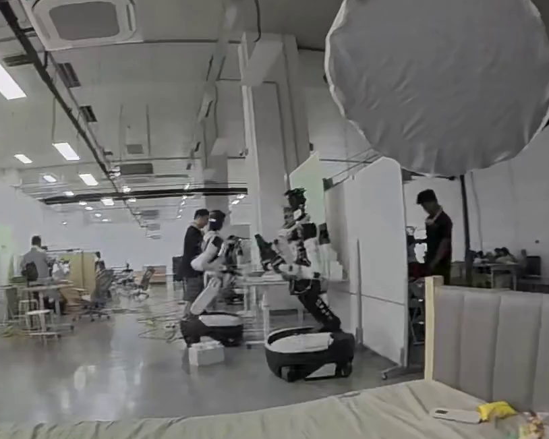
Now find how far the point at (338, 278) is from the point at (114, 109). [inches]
Around 258.7 inches, point to point.
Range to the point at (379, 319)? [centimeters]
That's 340.2 centimeters.
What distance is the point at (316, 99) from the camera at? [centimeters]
Maybe 717.4 centimeters.
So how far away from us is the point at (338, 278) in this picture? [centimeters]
Its depth is about 405.6 centimeters.
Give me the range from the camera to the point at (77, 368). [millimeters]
The point at (77, 368) sits about 3232 millimeters away.
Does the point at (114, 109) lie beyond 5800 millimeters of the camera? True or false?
True.
